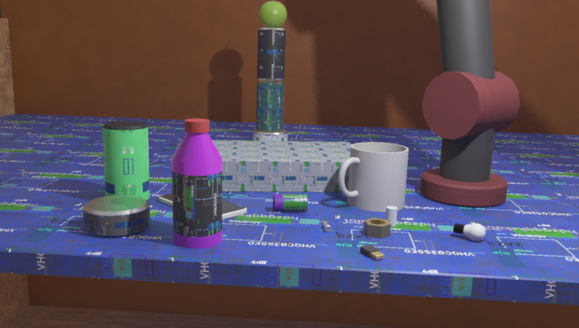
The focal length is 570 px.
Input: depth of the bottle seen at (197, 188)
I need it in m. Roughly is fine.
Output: 0.68 meters
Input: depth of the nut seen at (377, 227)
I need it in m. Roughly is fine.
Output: 0.75 meters
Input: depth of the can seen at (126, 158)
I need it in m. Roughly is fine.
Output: 0.84 meters
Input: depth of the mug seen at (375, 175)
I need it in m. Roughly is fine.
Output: 0.86 meters
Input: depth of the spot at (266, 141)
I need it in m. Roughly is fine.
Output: 1.13 meters
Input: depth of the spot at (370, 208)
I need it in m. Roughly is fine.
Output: 0.87 meters
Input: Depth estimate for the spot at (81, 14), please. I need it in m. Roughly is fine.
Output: 1.72 meters
